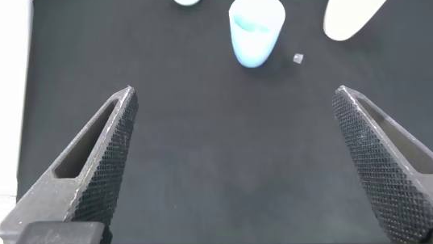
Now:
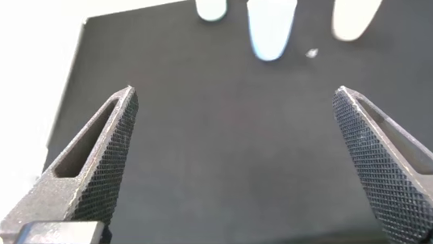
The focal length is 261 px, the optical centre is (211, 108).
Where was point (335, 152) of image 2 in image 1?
[315, 186]
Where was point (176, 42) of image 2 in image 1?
[146, 34]
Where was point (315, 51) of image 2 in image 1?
[303, 56]
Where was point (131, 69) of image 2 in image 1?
[97, 75]
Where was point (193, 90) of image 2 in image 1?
[170, 107]
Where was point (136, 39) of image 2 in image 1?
[99, 29]
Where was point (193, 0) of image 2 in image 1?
out of view
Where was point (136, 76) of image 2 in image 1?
[104, 84]
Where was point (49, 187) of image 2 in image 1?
on the gripper
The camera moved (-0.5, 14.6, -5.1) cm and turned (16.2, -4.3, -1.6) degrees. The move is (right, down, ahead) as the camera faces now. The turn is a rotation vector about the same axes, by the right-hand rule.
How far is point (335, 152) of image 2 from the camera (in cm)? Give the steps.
In image 1: (315, 186)
Lens distortion: small
With the camera's turn undone = (315, 186) rotated by (-16.2, 4.3, 1.6) degrees = (352, 285)
Shift in y = 285 - 152 = 133 px
Pixels from centre = 285 - 108 = 177 px
Depth = (focal length * move down - pixels from centre * move ahead) / shift = (261 * 14.6 - 177 * (-5.1)) / 133 = (3810.6 - (-902.7)) / 133 = 4713.3 / 133 = 35.4 cm
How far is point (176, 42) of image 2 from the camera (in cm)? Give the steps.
In image 1: (146, 34)
Lens distortion: small
With the camera's turn undone = (146, 34) rotated by (-16.2, 4.3, 1.6) degrees = (170, 109)
Shift in y = 109 - 42 = 67 px
Pixels from centre = 109 - 108 = 1 px
Depth = (focal length * move down - pixels from centre * move ahead) / shift = (261 * 14.6 - 1 * (-5.1)) / 67 = (3810.6 - (-5.1)) / 67 = 3815.7 / 67 = 57.0 cm
